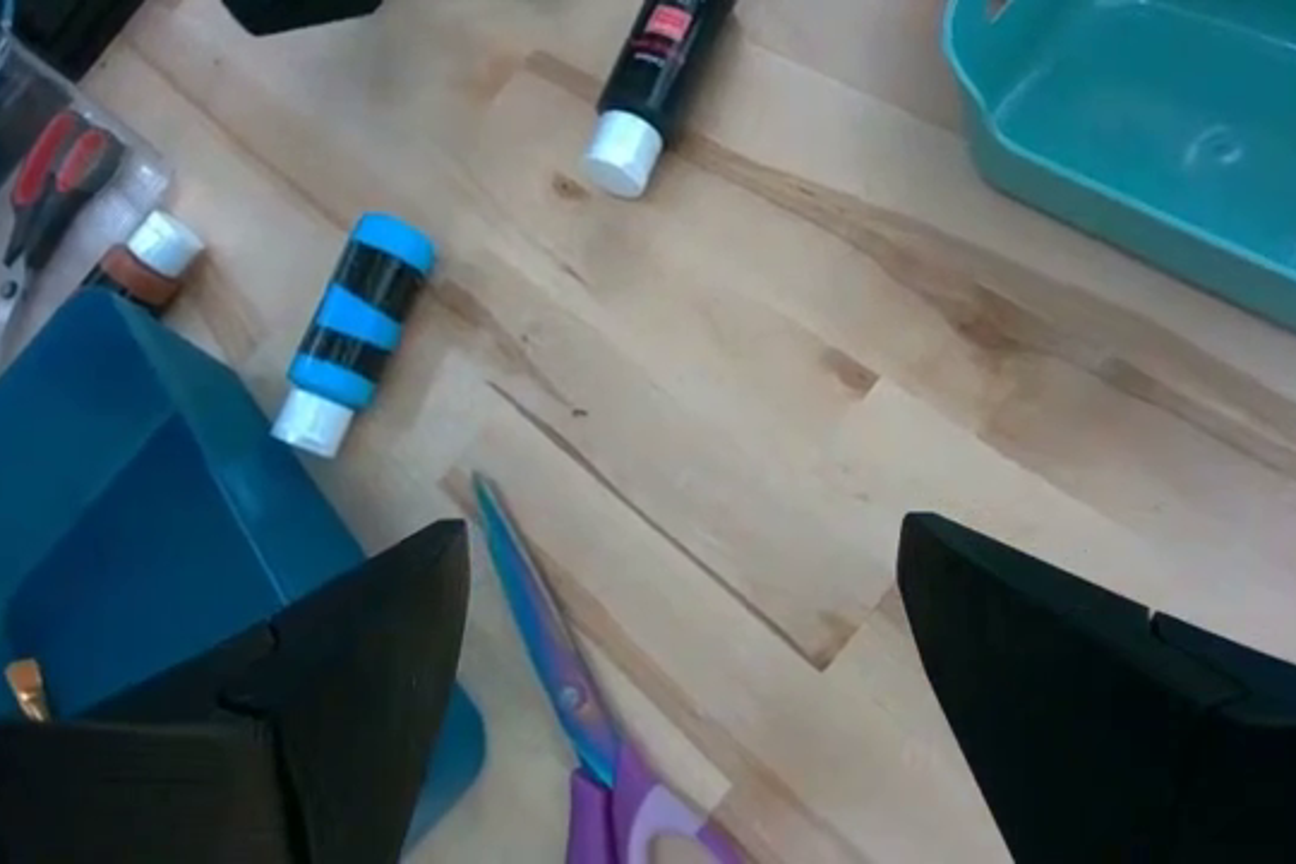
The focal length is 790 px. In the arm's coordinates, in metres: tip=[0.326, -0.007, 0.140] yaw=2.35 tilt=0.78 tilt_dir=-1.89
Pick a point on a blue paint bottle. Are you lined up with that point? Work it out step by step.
Blue paint bottle: at (378, 279)
Going straight down, the gripper lands at: (860, 627)
Error right in the picture: about -0.172 m
Error up in the picture: about 0.138 m
Picture right, in the arm's axes = (cos(yaw), sin(yaw)) = (cos(2.35), sin(2.35)) = (-0.703, 0.711)
Picture up, in the arm's axes = (-sin(yaw), cos(yaw)) = (-0.711, -0.703)
Move = error right * picture right + error up * picture up = -0.172 * (-0.703, 0.711) + 0.138 * (-0.711, -0.703) = (0.023, -0.219) m
Goal = tip + move = (0.326, -0.007) + (0.023, -0.219) = (0.349, -0.226) m
Length of the move = sqrt(0.023^2 + (-0.219)^2) = 0.220 m
Lined up (within 0.02 m)? 0.220 >= 0.02, so no
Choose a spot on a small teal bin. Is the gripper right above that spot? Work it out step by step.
Small teal bin: at (1184, 121)
Going straight down, the gripper lands at: (860, 627)
Error right in the picture: about 0.114 m
Error up in the picture: about 0.153 m
Picture right, in the arm's axes = (cos(yaw), sin(yaw)) = (cos(2.35), sin(2.35)) = (-0.703, 0.711)
Picture up, in the arm's axes = (-sin(yaw), cos(yaw)) = (-0.711, -0.703)
Move = error right * picture right + error up * picture up = 0.114 * (-0.703, 0.711) + 0.153 * (-0.711, -0.703) = (-0.189, -0.027) m
Goal = tip + move = (0.326, -0.007) + (-0.189, -0.027) = (0.137, -0.034) m
Length of the move = sqrt((-0.189)^2 + (-0.027)^2) = 0.191 m
Lined up (within 0.02 m)? 0.191 >= 0.02, so no
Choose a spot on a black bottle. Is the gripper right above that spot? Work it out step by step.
Black bottle: at (661, 63)
Going straight down, the gripper lands at: (860, 627)
Error right in the picture: about -0.050 m
Error up in the picture: about 0.205 m
Picture right, in the arm's axes = (cos(yaw), sin(yaw)) = (cos(2.35), sin(2.35)) = (-0.703, 0.711)
Picture up, in the arm's axes = (-sin(yaw), cos(yaw)) = (-0.711, -0.703)
Move = error right * picture right + error up * picture up = -0.050 * (-0.703, 0.711) + 0.205 * (-0.711, -0.703) = (-0.111, -0.180) m
Goal = tip + move = (0.326, -0.007) + (-0.111, -0.180) = (0.215, -0.187) m
Length of the move = sqrt((-0.111)^2 + (-0.180)^2) = 0.211 m
Lined up (within 0.02 m)? 0.211 >= 0.02, so no
